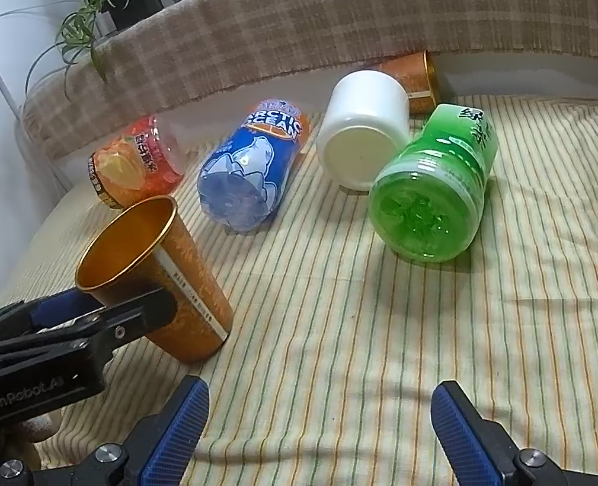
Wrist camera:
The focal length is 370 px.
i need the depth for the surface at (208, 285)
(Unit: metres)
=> around 0.206 metres
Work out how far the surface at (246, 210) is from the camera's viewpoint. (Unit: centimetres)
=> around 27.3 centimetres
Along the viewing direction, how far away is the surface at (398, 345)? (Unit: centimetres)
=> around 18.5 centimetres
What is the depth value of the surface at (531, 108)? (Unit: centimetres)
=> around 31.3 centimetres
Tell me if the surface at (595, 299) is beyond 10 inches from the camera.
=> no
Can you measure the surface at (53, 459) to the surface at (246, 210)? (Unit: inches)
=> around 9.7 inches
